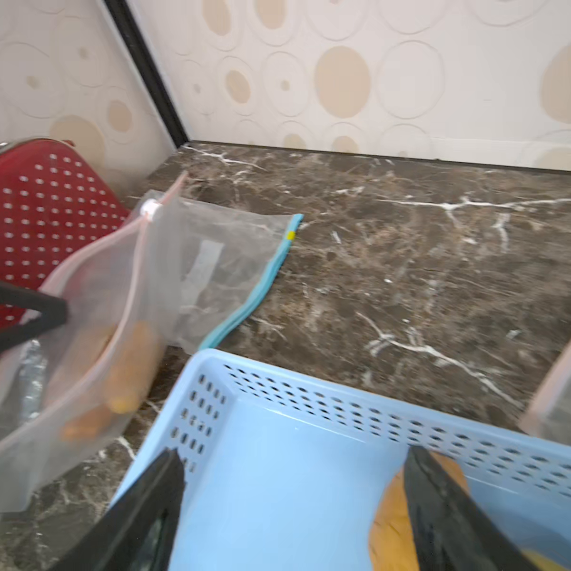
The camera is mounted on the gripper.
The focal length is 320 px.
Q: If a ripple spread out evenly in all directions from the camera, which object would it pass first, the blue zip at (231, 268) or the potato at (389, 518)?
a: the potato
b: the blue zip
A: a
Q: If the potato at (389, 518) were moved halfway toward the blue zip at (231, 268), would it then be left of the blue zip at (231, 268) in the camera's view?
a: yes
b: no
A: b
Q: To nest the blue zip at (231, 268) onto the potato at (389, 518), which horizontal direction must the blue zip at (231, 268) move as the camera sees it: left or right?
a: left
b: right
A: b
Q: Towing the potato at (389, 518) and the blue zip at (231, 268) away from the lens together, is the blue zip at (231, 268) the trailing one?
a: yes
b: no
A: b
